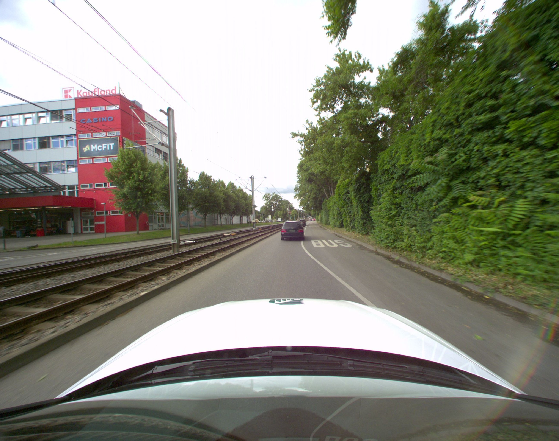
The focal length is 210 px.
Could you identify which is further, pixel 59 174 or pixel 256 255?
pixel 59 174

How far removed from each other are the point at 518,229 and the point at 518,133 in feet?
5.63

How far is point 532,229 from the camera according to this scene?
12.3 feet

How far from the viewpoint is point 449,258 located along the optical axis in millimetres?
5763

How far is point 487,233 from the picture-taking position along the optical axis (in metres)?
4.32

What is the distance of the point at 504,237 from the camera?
13.2ft

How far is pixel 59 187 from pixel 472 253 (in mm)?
42943

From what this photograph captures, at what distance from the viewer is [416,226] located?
7.17 m

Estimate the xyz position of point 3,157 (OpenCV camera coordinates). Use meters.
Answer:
(-31.37, -6.89, 23.44)

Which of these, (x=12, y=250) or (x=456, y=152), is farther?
(x=12, y=250)

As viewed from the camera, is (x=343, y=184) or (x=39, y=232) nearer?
(x=343, y=184)

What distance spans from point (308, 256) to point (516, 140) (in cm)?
646

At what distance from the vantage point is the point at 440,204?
607 cm

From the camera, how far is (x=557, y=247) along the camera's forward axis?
3326mm

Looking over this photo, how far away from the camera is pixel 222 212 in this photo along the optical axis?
54492mm

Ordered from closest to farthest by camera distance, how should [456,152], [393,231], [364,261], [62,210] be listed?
[456,152] → [364,261] → [393,231] → [62,210]

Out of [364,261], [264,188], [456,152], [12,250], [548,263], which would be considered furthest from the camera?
[264,188]

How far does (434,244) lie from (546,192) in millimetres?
3084

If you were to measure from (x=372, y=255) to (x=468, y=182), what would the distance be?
14.5 feet

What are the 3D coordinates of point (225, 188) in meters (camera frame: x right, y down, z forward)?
(-15.88, -8.28, 56.96)

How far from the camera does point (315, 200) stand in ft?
149

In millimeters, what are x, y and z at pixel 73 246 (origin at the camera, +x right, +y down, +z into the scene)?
(-19825, 2519, 19757)

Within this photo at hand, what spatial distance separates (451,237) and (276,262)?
16.9ft
